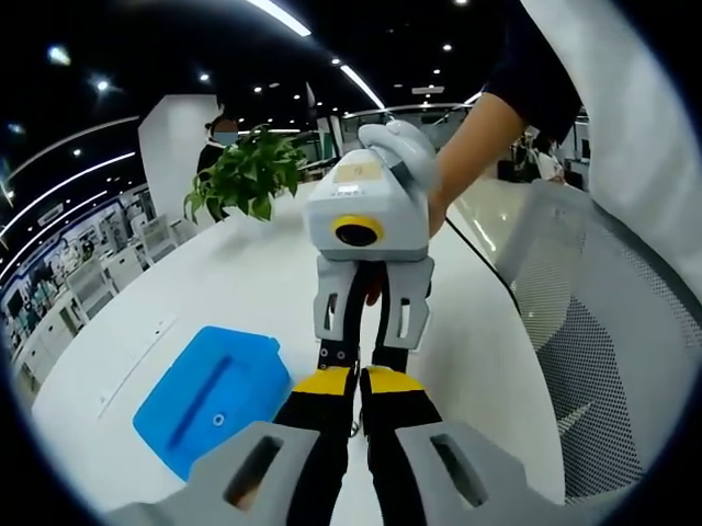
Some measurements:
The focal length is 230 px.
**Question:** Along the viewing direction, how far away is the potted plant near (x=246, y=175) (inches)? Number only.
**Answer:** 20.2

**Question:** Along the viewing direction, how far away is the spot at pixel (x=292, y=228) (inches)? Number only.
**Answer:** 27.6

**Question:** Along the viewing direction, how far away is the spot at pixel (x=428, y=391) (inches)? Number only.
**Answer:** 7.1

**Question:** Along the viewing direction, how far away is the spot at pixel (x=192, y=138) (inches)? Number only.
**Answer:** 90.1

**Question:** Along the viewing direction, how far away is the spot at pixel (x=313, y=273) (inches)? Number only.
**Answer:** 16.5

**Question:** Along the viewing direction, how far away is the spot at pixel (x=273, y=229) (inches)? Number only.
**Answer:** 28.7

